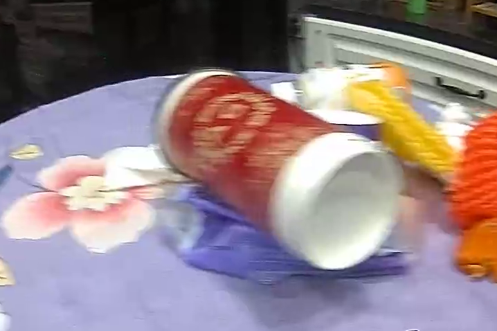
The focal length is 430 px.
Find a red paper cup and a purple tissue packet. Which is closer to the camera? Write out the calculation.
Red paper cup: at (320, 186), depth ≈ 17.7 cm
Purple tissue packet: at (208, 233), depth ≈ 26.9 cm
Comparison: 17.7 < 26.9
Closer to the camera: red paper cup
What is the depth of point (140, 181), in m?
0.36
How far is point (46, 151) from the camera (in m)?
0.42
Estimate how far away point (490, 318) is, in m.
0.22
